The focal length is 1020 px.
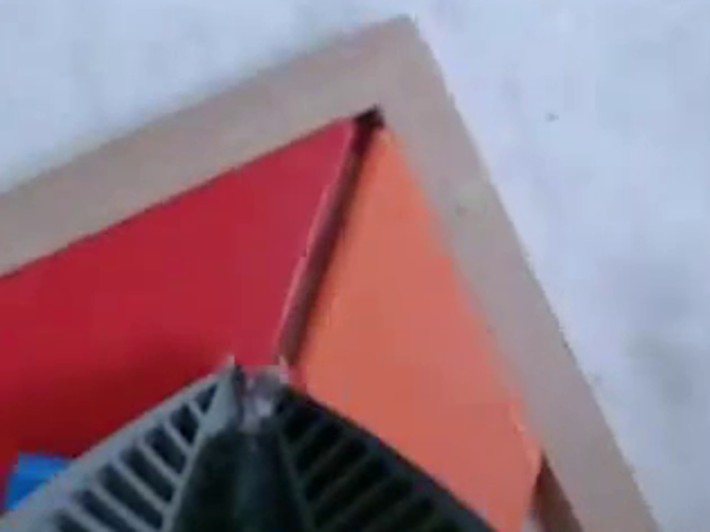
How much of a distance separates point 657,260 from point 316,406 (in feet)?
0.172

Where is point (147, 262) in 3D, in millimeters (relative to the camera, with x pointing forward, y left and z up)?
(120, 24, 0)

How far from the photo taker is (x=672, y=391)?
14.1cm

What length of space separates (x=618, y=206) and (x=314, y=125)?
0.043 meters

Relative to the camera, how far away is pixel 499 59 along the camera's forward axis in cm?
13.5

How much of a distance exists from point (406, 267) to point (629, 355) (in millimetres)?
35

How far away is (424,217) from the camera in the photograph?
0.416 ft

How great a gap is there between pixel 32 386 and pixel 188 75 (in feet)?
0.139

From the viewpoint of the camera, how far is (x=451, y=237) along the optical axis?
129 mm

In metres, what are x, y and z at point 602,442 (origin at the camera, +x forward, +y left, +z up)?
(0.133, -0.031, -0.022)

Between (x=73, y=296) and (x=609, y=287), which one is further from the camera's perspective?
(x=609, y=287)

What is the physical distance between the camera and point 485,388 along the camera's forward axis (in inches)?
5.04

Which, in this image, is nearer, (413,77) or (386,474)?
(386,474)

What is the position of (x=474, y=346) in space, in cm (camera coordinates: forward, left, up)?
(12.8, -1.5, -1.0)

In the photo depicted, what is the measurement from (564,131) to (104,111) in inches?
2.36

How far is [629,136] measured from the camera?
13.9 centimetres

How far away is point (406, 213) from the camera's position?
0.414 ft

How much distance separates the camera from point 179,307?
4.73 inches

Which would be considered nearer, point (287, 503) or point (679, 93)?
point (287, 503)

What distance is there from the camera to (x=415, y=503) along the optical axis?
10.4 centimetres

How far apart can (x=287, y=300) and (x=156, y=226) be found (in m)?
0.018
